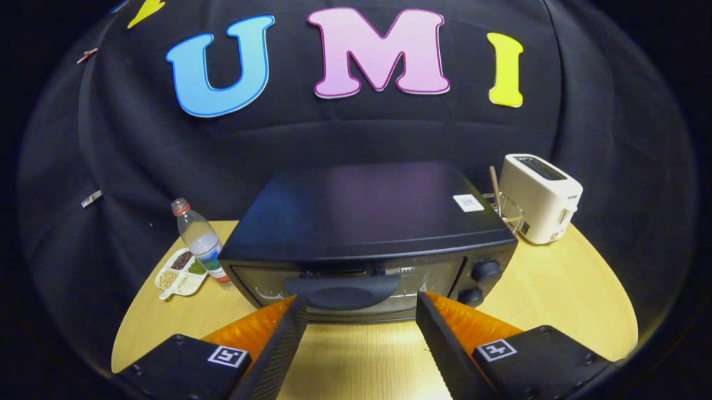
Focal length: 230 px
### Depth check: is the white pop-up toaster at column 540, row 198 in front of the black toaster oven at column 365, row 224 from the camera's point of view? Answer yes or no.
no

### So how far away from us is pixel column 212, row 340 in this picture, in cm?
Estimated at 7.7 centimetres.

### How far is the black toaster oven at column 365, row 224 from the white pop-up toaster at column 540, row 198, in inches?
Roughly 14.7 inches.

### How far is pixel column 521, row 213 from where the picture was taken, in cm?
42.8 centimetres or so.

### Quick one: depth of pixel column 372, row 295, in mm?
187 millimetres, roughly.

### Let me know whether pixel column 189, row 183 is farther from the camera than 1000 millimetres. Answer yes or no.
no

